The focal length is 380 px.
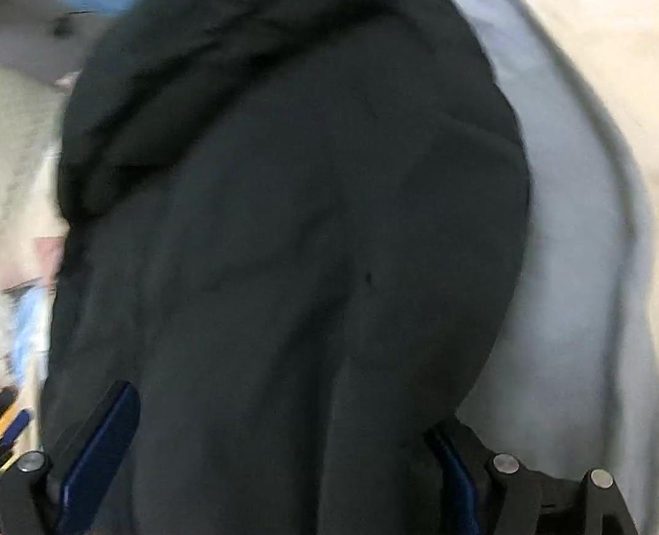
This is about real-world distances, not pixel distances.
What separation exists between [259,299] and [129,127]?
24.5 centimetres

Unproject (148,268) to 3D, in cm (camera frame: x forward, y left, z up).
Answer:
(28.1, 14.5, 0.0)

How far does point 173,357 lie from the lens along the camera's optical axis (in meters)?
0.21

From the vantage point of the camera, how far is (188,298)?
0.22 m

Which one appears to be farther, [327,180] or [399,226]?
[327,180]

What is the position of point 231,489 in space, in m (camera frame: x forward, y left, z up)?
(0.150, 0.042, -0.104)

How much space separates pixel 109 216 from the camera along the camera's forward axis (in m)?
0.40

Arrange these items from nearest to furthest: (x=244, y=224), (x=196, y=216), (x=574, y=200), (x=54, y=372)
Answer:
(x=574, y=200) → (x=244, y=224) → (x=196, y=216) → (x=54, y=372)

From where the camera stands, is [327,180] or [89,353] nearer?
[327,180]

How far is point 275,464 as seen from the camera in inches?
5.79

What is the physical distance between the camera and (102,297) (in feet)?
1.08

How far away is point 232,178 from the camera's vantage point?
0.25 m

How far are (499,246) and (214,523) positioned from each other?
0.17 metres

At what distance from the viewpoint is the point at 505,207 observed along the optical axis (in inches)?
5.30

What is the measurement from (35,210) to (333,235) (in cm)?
90.2

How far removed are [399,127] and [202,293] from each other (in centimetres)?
14.6

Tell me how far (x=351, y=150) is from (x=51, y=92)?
1.43 metres

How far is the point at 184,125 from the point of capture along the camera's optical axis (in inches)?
11.80

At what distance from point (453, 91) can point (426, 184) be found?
50 mm

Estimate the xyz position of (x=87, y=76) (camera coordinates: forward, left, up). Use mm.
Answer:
(308, 250, 213)

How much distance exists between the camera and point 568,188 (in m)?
0.14

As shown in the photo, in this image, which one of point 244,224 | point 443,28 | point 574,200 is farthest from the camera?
point 244,224

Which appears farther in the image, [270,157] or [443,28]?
[270,157]
